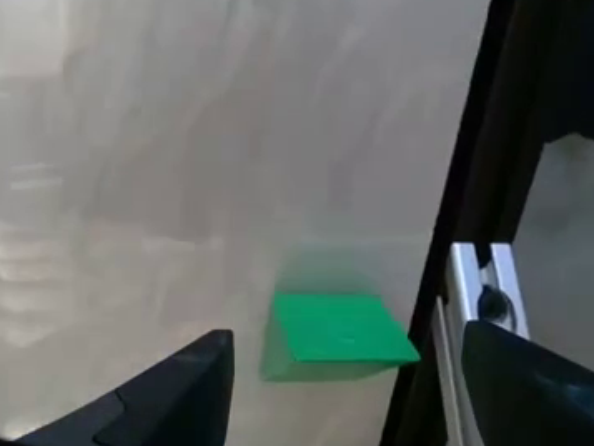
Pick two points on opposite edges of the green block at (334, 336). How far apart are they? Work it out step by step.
Real size: about 3.8 cm
Edges: (267, 336), (405, 336)
Size in the image = 405 - 267 = 138 px
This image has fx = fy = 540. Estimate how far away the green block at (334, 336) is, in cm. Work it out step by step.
Distance from the camera = focal length * real size / size in the image = 540 * 3.8 / 138 = 14.9 cm
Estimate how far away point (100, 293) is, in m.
0.139
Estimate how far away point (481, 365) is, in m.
0.095
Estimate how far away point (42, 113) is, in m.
0.117
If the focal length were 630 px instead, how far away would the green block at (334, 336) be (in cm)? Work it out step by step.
Distance from the camera = focal length * real size / size in the image = 630 * 3.8 / 138 = 17.3 cm
